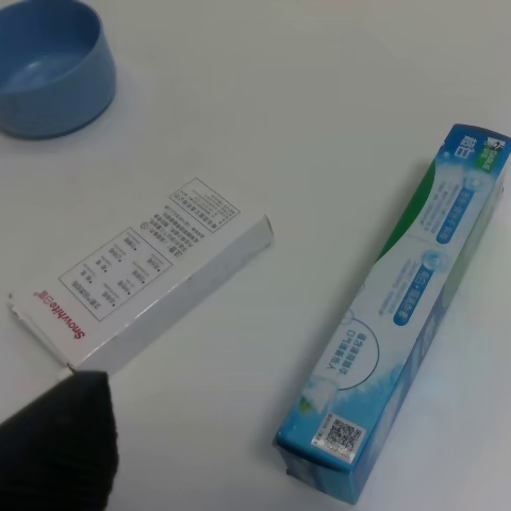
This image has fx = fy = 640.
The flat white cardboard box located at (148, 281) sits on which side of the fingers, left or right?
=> Left
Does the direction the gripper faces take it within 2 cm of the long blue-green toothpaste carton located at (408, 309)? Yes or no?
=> No
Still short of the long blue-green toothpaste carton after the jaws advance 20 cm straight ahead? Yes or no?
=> No
